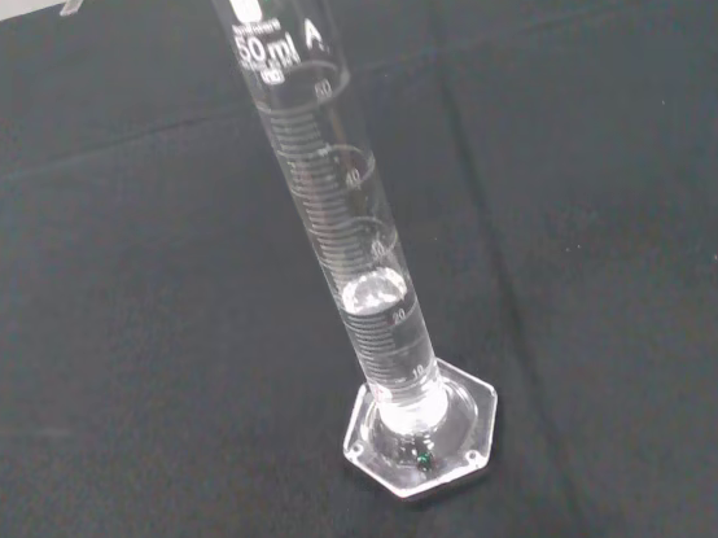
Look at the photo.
Which is closer to where the photo was taken from, the spot at (x=710, y=377) or the cylinder located at (x=350, y=265)? cylinder located at (x=350, y=265)
If I'm looking through this camera, how far away is the spot at (x=622, y=161)? Use cm. Leave out the unit. 39.5
Estimate depth: the spot at (x=11, y=446). Use cm. Leave out the unit. 36.1
How far off is the spot at (x=644, y=377) from whoever took this picture? Use cm. Leave out the unit. 29.9
Assess if the spot at (x=671, y=48) is at a larger distance from the camera than the spot at (x=71, y=71). No.
The spot at (x=275, y=446) — depth? Use cm. Leave out the unit. 32.1
Taking depth into account, what's the distance between the spot at (x=71, y=71) and the cylinder located at (x=350, y=265)? Use cm. Leave out the unit. 52.3
